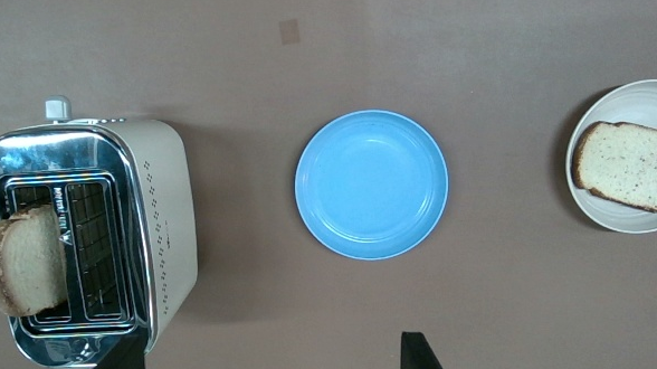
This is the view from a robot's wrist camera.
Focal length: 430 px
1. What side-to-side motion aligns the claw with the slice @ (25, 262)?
Left: 25 centimeters.
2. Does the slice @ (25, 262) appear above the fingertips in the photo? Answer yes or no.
Yes.
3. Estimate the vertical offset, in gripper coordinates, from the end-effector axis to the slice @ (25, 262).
Down: 4 centimeters.
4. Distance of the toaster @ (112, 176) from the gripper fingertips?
30 centimeters.
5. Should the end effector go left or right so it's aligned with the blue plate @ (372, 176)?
Right.
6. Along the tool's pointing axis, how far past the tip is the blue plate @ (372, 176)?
42 centimeters.
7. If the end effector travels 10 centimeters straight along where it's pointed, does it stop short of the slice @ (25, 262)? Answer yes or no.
Yes.
